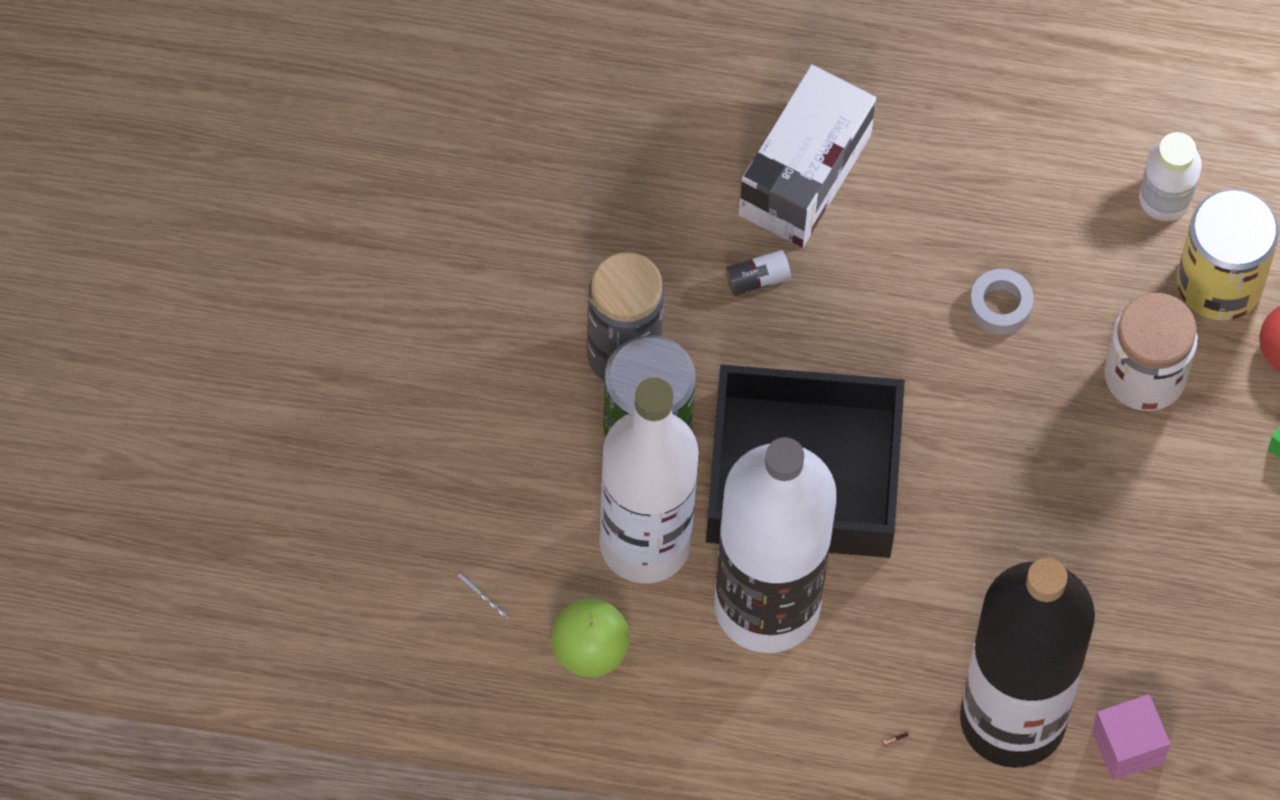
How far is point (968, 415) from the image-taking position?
4.64 metres

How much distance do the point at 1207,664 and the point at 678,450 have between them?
1.643ft

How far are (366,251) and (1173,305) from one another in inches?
26.86

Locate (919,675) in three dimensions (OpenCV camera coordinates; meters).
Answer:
(0.229, 0.226, 4.547)

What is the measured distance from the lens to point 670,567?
14.950 ft

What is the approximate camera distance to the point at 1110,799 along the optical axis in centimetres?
450.7

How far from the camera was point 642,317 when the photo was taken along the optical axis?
452.4 centimetres

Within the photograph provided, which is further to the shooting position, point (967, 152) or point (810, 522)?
point (967, 152)

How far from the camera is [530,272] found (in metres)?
4.68

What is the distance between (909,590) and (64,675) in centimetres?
69.7

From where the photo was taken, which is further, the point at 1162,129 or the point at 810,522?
the point at 1162,129

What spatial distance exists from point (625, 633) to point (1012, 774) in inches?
13.20

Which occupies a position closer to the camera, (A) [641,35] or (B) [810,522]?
(B) [810,522]

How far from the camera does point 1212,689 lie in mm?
4548

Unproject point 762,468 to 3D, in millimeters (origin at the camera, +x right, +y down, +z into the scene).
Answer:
(95, 53, 4308)

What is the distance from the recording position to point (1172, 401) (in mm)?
4639

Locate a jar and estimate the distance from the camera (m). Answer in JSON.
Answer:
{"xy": [622, 306], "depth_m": 4.516}

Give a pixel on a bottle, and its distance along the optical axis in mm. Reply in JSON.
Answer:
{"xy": [1170, 178], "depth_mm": 4652}

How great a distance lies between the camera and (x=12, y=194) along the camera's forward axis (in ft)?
15.43
